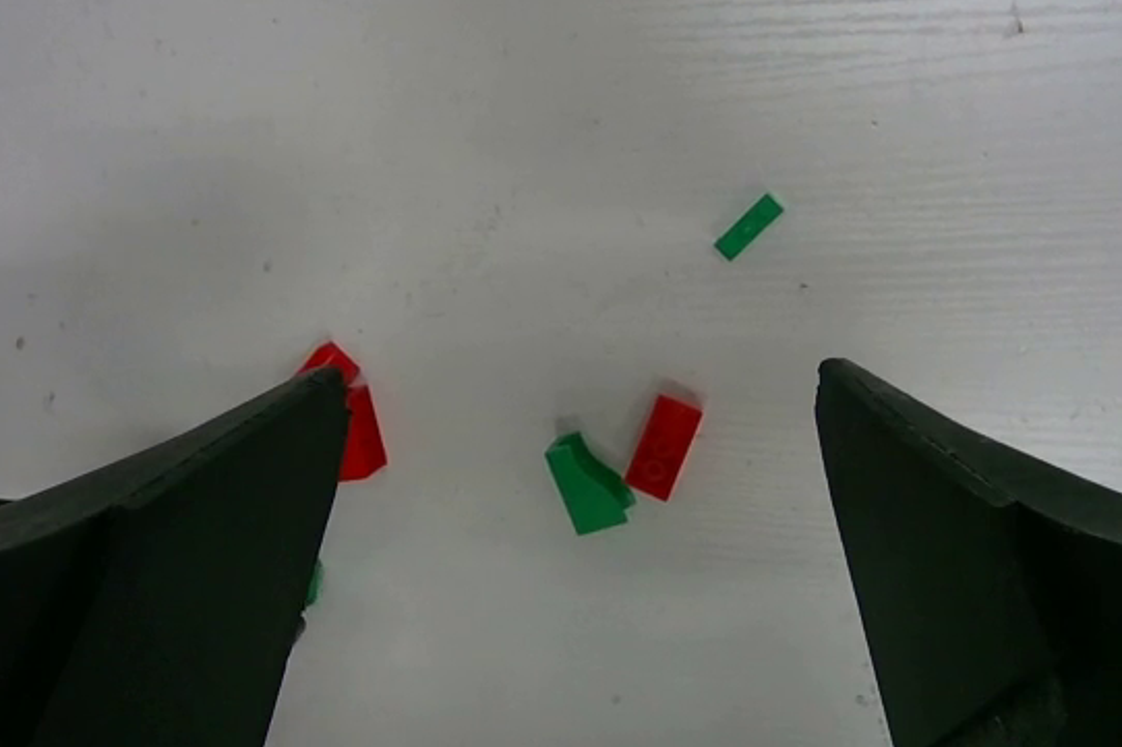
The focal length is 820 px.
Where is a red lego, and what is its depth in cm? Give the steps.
Pixel: (671, 429)
Opposite edges: (645, 491), (682, 401)
Size in pixels = sqrt((682 - 645)^2 + (491 - 401)^2) = 97 px
True size ≈ 3.2 cm
Distance = focal length * true size / size in pixels = 820 * 3.2 / 97 = 27.1 cm
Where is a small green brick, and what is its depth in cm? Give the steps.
Pixel: (758, 218)
Opposite edges: (722, 254), (775, 201)
Size in pixels = sqrt((775 - 722)^2 + (254 - 201)^2) = 75 px
True size ≈ 2.4 cm
Distance = focal length * true size / size in pixels = 820 * 2.4 / 75 = 26.2 cm
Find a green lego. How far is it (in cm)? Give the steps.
Pixel: (597, 497)
Opposite edges: (570, 432), (610, 526)
Size in pixels = sqrt((610 - 570)^2 + (526 - 432)^2) = 102 px
True size ≈ 3.4 cm
Distance = focal length * true size / size in pixels = 820 * 3.4 / 102 = 27.3 cm
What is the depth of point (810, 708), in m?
0.286
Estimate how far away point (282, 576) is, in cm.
11.9
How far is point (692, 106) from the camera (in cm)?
26.3
